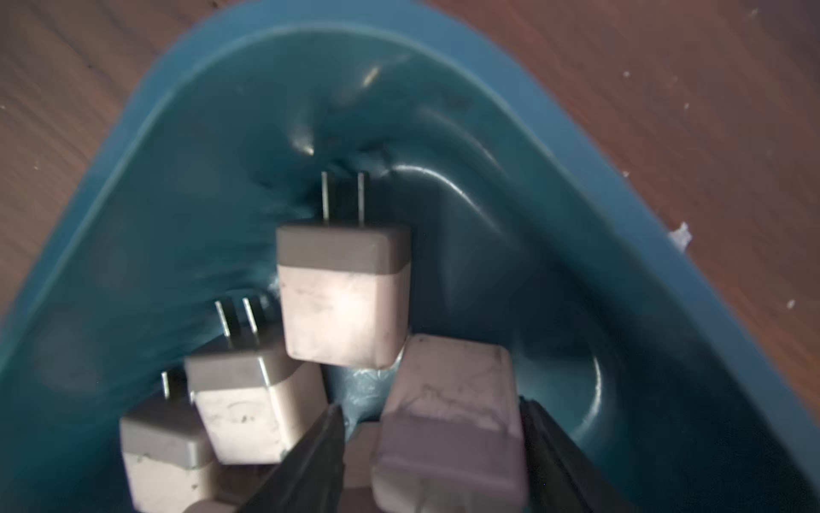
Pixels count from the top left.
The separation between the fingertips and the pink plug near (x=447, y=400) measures 0.8 inches.
